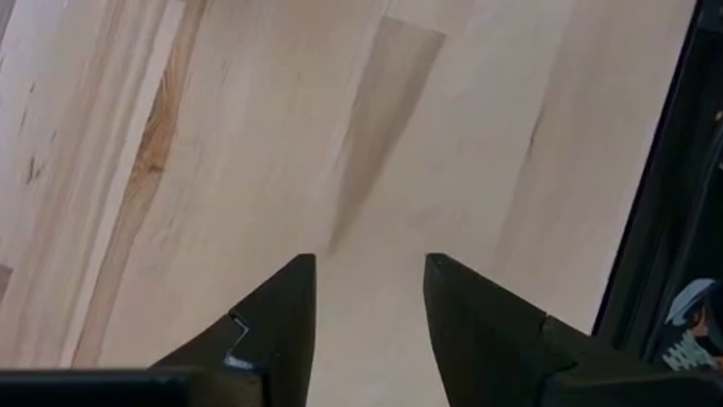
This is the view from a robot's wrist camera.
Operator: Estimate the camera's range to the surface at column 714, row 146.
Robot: 0.205 metres
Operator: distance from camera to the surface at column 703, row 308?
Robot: 0.209 metres
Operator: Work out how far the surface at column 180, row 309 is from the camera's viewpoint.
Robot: 0.218 metres
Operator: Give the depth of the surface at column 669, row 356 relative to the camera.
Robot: 0.210 metres
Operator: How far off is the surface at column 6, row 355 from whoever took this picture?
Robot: 0.220 metres
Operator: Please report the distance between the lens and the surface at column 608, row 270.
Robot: 0.212 metres
